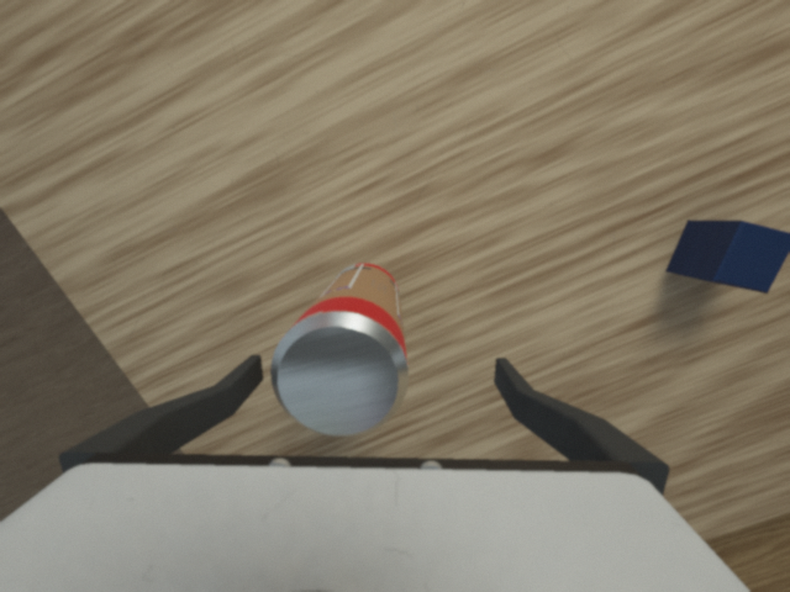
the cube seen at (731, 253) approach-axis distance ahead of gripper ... 82 millimeters
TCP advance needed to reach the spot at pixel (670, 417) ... 122 millimeters
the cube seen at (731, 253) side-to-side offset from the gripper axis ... 222 millimeters to the right
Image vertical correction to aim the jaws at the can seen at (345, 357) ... up
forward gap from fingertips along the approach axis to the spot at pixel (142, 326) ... 107 millimeters
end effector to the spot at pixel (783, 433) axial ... 126 millimeters
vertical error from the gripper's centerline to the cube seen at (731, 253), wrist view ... 42 millimeters up
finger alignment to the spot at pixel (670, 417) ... 249 millimeters to the right / 108 millimeters down
